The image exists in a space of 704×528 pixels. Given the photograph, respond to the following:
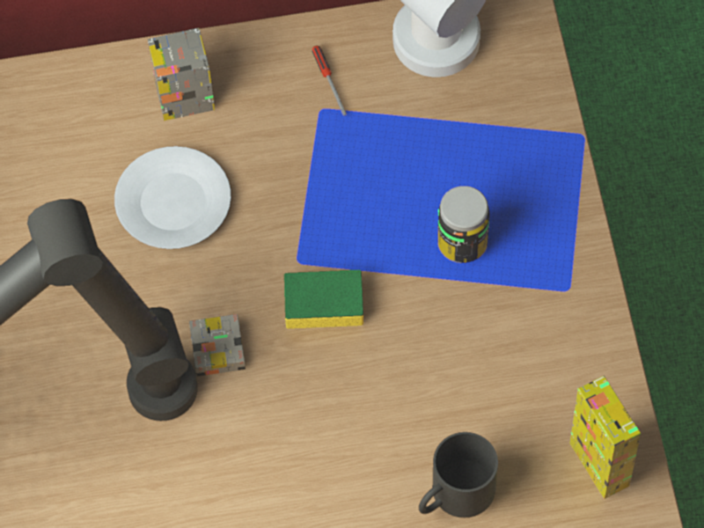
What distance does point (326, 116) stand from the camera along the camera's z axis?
142.24 inches

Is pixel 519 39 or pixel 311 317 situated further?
pixel 519 39

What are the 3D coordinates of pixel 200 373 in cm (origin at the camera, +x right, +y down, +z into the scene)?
(-20.8, 15.0, 342.2)

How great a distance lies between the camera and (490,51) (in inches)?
144.03

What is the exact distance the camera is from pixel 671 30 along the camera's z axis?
15.194 feet

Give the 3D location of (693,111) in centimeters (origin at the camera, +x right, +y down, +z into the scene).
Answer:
(62.2, -27.8, 455.1)

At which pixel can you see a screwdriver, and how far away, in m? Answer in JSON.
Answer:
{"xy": [326, 72], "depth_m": 3.631}

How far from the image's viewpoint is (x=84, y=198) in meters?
3.560

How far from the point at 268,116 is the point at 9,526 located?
2.342 ft

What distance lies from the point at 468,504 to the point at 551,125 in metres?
0.618

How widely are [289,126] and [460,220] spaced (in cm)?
34.0

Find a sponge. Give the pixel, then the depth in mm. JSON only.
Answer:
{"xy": [323, 298], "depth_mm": 3439}

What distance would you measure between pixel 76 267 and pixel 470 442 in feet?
2.096

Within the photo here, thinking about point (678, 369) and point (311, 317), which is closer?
point (311, 317)

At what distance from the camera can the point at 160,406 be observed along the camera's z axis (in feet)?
11.065

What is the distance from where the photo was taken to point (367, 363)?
11.266 feet

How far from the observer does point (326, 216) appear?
353.9 cm

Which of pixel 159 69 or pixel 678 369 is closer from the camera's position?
pixel 159 69

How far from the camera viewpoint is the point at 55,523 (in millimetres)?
3336
